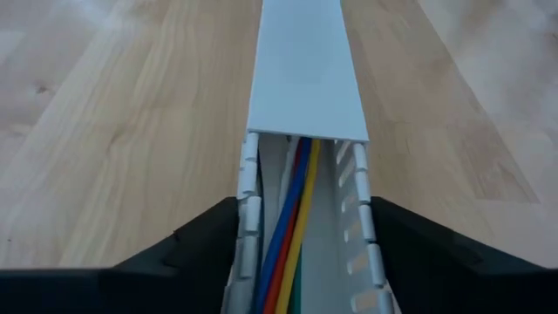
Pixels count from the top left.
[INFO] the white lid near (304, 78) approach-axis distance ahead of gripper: 3.5 cm
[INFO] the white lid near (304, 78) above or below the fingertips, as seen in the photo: above
